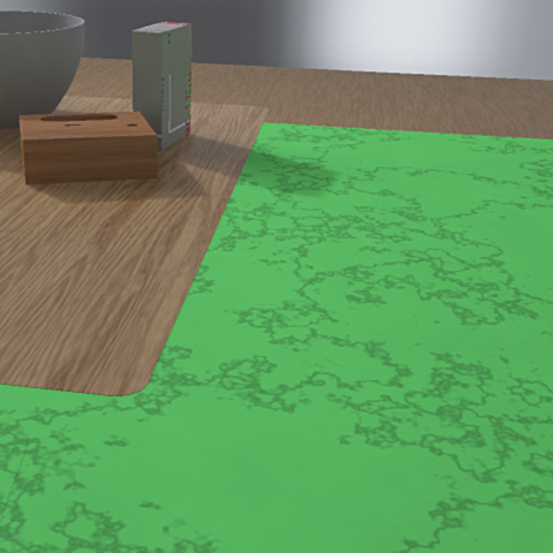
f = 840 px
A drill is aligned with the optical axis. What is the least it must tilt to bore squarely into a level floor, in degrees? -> ~67°
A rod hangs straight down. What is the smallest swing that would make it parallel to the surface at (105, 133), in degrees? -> ~88°
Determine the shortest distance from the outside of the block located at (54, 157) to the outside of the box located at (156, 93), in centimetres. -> ~0.7 centimetres
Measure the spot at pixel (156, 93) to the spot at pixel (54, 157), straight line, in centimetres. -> ~11.9 centimetres
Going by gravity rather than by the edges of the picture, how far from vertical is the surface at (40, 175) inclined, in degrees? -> ~0°
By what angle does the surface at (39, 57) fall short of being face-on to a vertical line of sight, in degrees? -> ~81°
